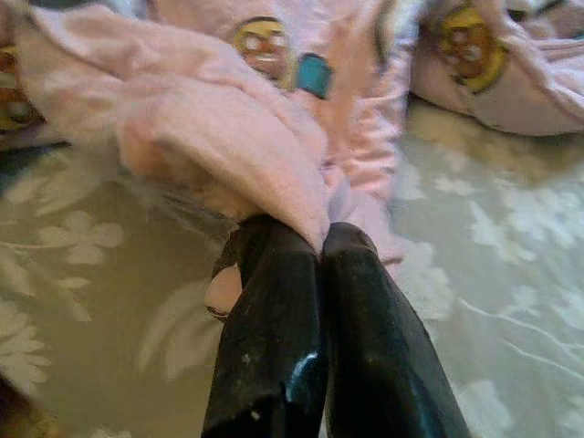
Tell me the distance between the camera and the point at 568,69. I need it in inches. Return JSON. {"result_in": 13.5}
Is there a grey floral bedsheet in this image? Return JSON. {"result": true}
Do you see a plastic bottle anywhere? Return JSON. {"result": false}
